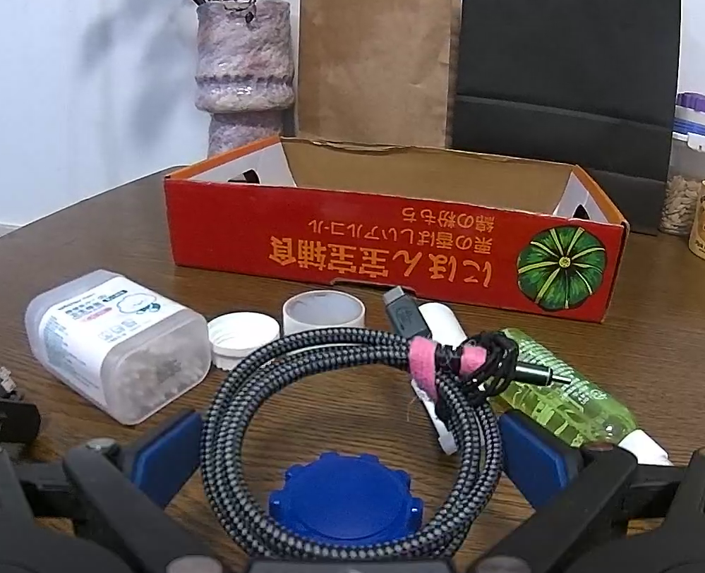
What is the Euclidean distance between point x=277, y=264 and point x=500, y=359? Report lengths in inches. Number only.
10.0
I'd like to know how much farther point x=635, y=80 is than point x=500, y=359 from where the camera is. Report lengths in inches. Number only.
13.4
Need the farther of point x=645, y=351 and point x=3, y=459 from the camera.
point x=645, y=351
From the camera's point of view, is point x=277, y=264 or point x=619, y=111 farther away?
point x=619, y=111
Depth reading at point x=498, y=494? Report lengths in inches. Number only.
7.6
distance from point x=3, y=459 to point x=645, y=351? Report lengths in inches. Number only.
13.3
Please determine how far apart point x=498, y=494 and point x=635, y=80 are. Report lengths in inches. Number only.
19.5
